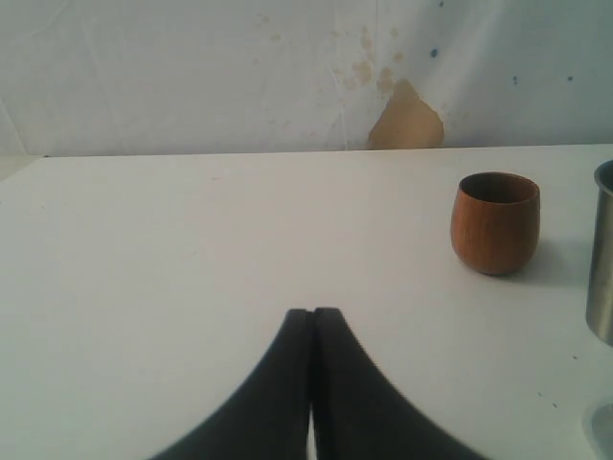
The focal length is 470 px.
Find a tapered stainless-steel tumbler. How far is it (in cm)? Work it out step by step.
Pixel: (599, 315)
Edge pixels: (599, 166), (599, 338)
Apparent size = 338 − 166 = 172 px
True size ≈ 12.7 cm
Depth = focal length × true size ÷ apparent size = 470 × 12.7 ÷ 172 = 34.7 cm
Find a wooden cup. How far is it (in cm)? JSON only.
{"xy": [496, 208], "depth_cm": 38.1}
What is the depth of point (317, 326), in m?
0.104
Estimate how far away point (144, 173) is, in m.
0.709
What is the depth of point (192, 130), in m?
0.754
